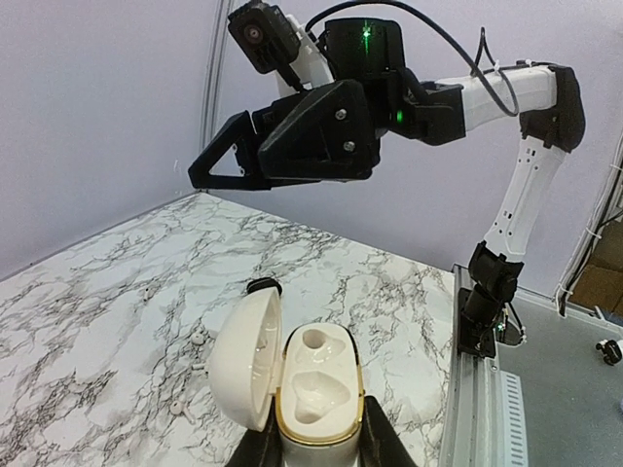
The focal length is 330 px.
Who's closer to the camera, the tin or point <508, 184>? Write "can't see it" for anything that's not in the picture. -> can't see it
How far does the camera sit from point <364, 254>? -> About 70.9 centimetres.
What is the direct line distance between point <76, 275> and point <419, 332>? -> About 58.4 centimetres.
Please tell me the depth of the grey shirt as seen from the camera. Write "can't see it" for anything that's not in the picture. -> can't see it
At which pixel can you see the white charging case, and how far away, in cm? Write "can't see it" for anything that's not in the picture. -> <316, 394>, 8.0 centimetres
